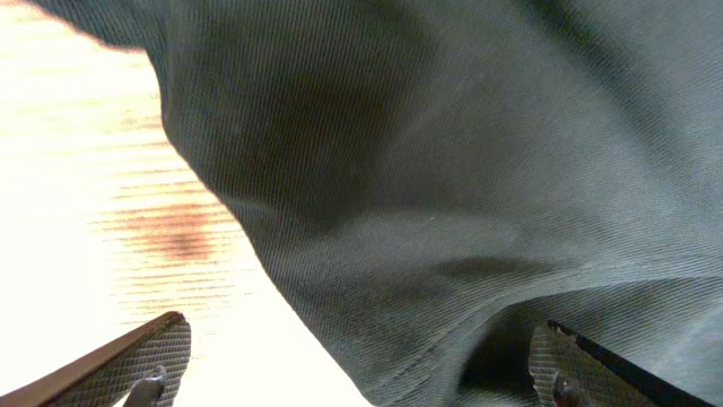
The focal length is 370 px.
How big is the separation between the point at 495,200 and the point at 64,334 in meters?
0.148

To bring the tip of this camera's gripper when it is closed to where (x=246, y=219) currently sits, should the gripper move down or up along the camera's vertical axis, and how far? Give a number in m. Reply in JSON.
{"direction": "up", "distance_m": 0.029}

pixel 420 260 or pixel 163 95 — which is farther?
pixel 420 260

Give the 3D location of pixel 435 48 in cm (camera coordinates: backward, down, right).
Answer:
(-9.3, -4.0, 1.8)

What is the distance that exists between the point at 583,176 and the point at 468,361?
7.6 centimetres

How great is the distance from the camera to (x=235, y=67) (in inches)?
3.69

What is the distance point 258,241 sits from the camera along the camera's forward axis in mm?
111

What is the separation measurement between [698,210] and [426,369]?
0.101 meters

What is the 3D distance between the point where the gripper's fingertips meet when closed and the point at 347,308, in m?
0.027

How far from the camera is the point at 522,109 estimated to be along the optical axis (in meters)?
0.101

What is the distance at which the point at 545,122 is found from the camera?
0.103 meters

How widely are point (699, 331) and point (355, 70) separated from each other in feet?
0.493

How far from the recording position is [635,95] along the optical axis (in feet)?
0.329

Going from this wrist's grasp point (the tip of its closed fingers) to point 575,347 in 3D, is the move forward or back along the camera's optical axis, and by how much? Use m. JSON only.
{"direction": "back", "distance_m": 0.018}

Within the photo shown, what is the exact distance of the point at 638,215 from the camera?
11.3 cm

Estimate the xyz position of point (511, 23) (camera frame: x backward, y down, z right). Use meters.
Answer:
(-0.092, -0.046, 0.038)

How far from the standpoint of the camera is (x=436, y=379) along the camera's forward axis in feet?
0.434

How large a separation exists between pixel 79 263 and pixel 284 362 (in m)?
0.073

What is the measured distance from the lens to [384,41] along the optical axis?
0.092 metres

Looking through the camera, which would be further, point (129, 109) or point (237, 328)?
point (237, 328)

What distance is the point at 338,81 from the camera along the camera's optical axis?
9.6 centimetres

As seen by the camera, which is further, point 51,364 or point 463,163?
point 51,364

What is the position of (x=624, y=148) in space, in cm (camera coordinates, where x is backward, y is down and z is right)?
(-10.6, -1.6, 7.6)

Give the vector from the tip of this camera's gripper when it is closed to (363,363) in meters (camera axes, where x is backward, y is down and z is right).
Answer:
(-0.033, 0.022, 0.001)

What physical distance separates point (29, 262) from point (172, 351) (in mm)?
65
